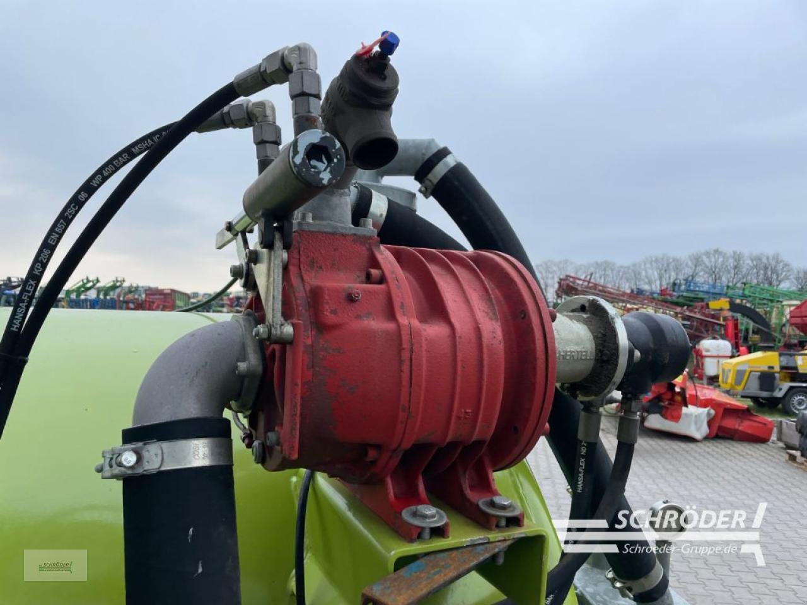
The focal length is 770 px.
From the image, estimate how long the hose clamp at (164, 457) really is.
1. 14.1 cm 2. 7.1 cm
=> 1
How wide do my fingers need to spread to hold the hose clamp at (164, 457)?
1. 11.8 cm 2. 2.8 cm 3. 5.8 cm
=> 2
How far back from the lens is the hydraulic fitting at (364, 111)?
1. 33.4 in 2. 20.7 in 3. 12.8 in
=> 1
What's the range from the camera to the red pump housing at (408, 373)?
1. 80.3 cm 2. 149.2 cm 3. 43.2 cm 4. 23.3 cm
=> 1
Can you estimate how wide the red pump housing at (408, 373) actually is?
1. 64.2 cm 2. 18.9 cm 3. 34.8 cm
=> 3
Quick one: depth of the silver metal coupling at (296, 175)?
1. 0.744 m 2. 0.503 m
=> 1
